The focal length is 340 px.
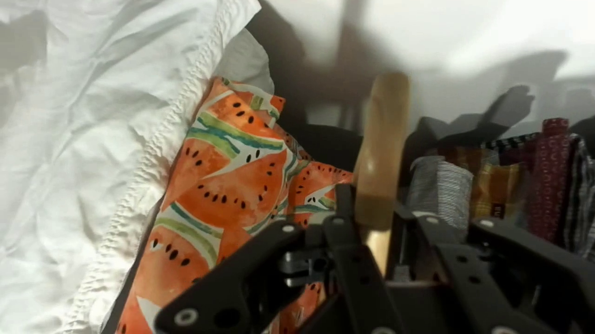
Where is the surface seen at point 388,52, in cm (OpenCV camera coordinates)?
(9.0, -12.1, 35.1)

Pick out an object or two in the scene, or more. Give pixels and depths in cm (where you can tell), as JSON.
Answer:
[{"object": "hanger", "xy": [383, 139]}, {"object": "white garment", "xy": [102, 121], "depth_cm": 24.7}]

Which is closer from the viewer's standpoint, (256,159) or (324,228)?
(324,228)

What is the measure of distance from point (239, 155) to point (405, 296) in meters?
0.202

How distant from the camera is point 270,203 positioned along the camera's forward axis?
28.1 cm

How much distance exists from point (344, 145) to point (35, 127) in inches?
17.58

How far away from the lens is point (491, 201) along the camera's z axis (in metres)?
0.363

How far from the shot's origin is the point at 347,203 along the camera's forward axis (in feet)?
0.471

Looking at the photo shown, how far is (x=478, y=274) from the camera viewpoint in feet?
0.288

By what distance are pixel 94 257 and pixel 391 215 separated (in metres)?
0.216

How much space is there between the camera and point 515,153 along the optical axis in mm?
373

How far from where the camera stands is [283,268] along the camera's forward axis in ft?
0.374

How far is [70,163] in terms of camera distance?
0.241m

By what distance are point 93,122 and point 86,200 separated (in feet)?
0.186

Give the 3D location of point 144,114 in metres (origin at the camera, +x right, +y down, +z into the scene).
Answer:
(-0.116, -0.041, 0.254)

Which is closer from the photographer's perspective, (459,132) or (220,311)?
(220,311)

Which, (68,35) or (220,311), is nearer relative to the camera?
(220,311)

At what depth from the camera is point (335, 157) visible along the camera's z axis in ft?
2.193
